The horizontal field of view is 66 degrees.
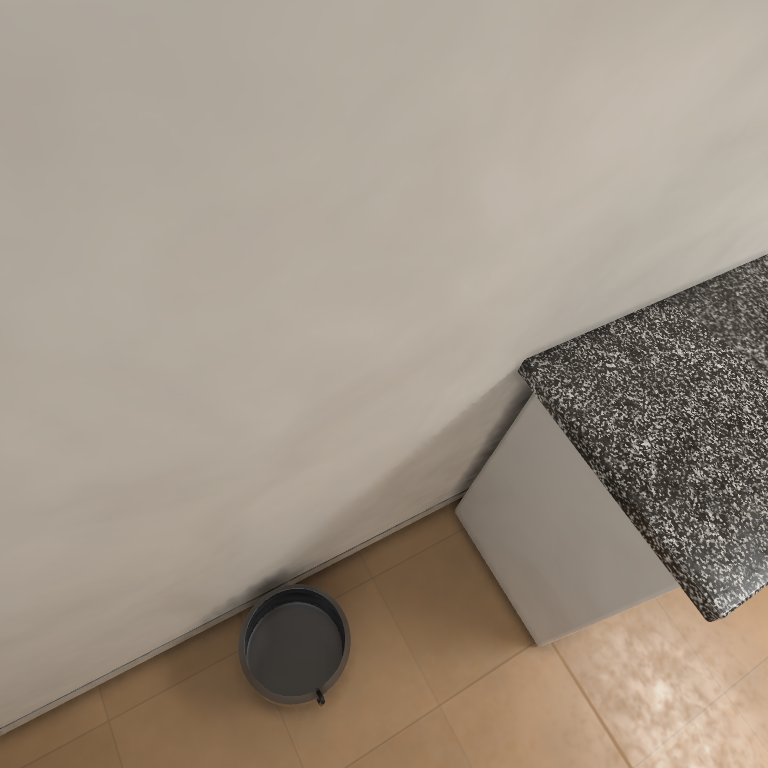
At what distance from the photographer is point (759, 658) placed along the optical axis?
186.0 cm

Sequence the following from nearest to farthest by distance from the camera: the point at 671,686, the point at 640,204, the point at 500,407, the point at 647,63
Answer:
the point at 647,63 → the point at 640,204 → the point at 500,407 → the point at 671,686

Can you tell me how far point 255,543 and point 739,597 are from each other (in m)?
0.948

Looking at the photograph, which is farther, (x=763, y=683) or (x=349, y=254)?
(x=763, y=683)

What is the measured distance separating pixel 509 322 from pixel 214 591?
98.2 cm

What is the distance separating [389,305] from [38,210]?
1.445ft

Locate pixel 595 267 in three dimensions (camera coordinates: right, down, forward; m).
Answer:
(0.372, -0.205, 1.029)

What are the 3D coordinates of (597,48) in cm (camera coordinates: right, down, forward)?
(21.6, -33.9, 59.1)

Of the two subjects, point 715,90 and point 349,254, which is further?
point 715,90

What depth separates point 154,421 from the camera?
0.725 metres

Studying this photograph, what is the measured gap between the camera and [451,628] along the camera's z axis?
1784 mm

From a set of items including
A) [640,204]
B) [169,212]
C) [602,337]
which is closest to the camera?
[169,212]

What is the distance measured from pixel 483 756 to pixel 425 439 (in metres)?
0.967

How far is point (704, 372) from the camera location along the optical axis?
50.12 inches

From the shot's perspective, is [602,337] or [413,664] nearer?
[602,337]

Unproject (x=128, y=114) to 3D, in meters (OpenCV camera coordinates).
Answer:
(-0.178, -0.188, 0.409)

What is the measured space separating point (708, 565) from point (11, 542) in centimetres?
110.7

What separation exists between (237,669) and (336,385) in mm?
1153

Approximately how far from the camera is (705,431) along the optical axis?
1.190m

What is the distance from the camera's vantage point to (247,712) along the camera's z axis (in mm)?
1597

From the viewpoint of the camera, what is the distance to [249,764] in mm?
1536

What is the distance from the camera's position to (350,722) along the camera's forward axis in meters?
1.617

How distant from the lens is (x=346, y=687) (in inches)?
65.41
